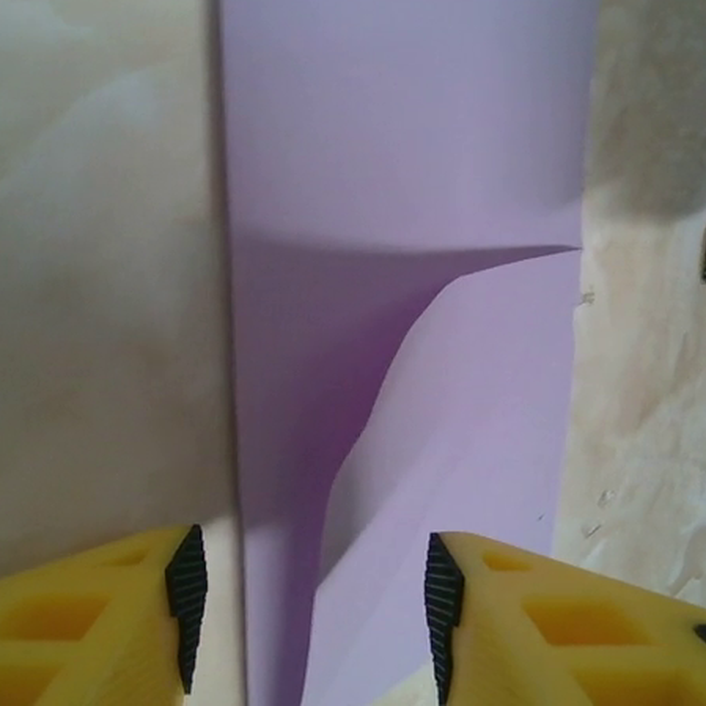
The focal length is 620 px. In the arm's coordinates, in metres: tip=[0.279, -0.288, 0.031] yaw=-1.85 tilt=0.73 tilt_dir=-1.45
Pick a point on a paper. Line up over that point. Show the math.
Paper: pixel (408, 85)
Going straight down, the gripper lands at: (258, 519)
Gap right in the image ~ 0.030 m
Gap up in the image ~ 0.073 m
Image right, in the arm's axes = (cos(yaw), sin(yaw)) = (cos(-1.85), sin(-1.85)) = (-0.276, -0.961)
Image up, in the arm's axes = (-sin(yaw), cos(yaw)) = (0.961, -0.276)
Move = gap right * image right + gap up * image up = 0.030 * (-0.276, -0.961) + 0.073 * (0.961, -0.276) = (0.062, -0.049) m
New position = tip + move = (0.279, -0.288) + (0.062, -0.049) = (0.341, -0.337) m
Distance to move = sqrt(0.062**2 + (-0.049)**2) = 0.079 m
Lined up to begin with (within 0.02 m)? 0.079 >= 0.02, so no
